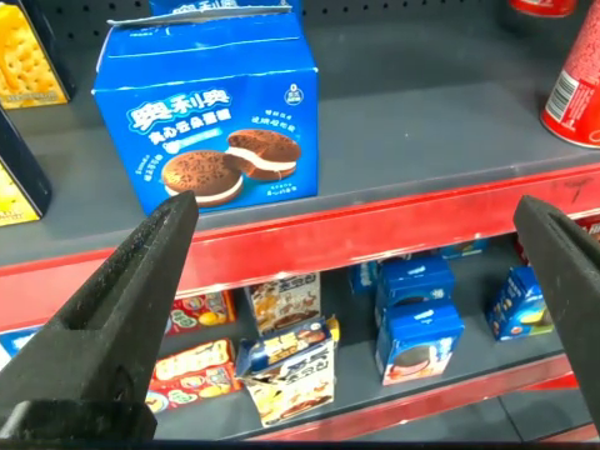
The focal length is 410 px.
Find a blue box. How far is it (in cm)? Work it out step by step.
Position in the image: (205, 89)
Opposite edges: (106, 123), (316, 97)
Span in the image = √((316 − 106)² + (123 − 97)²) = 212 px
True span ≈ 10.8 cm
Depth = focal length × true span / span in the image = 410 × 10.8 / 212 = 20.9 cm
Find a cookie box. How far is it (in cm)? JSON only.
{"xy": [194, 374], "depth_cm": 53.5}
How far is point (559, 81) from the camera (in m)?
0.313
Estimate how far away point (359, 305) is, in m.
0.677
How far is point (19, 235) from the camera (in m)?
0.248
